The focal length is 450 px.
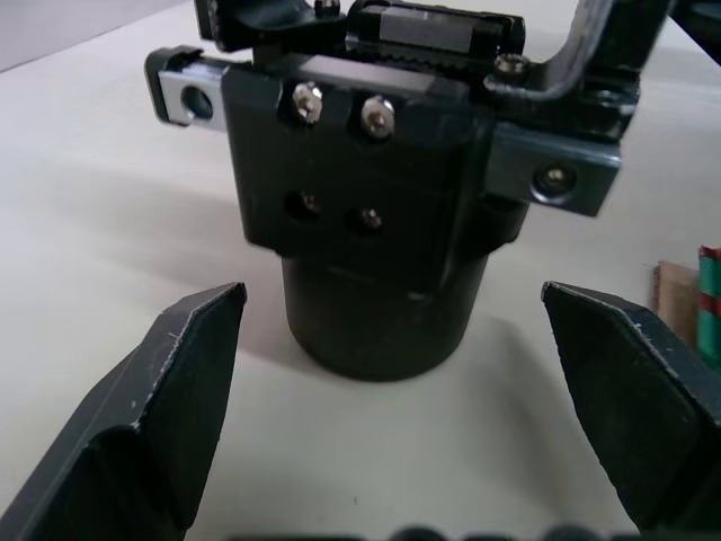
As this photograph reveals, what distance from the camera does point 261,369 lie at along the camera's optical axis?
10.6 cm

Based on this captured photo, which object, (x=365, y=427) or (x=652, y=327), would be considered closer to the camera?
(x=652, y=327)

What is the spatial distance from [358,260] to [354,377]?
0.044 metres

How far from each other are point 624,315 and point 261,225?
2.44 inches

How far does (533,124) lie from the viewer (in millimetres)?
61

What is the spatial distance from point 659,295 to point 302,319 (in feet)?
0.323

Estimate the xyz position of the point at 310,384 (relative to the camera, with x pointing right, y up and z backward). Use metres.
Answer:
(-0.012, -0.027, -0.103)

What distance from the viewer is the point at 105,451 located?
0.182 ft

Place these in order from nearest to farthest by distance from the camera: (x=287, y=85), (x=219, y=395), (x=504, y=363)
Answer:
1. (x=287, y=85)
2. (x=219, y=395)
3. (x=504, y=363)

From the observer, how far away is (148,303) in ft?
0.385

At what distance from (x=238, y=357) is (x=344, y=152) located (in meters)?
0.067

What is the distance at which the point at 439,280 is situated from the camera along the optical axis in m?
0.069

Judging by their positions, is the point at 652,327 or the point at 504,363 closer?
the point at 652,327

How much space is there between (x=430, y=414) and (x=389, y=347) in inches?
0.73

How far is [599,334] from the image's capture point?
0.254 ft

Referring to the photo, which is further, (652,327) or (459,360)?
(459,360)

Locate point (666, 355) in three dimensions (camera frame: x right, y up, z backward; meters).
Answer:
(0.045, -0.013, -0.064)

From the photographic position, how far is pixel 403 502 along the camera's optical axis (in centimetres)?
8.5

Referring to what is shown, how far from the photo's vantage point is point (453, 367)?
10.8cm

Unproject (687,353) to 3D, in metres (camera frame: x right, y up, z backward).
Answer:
(0.048, -0.013, -0.064)

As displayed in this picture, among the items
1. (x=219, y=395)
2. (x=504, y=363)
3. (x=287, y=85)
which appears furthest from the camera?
(x=504, y=363)

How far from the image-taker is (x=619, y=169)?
0.186ft

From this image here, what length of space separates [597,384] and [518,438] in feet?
0.081
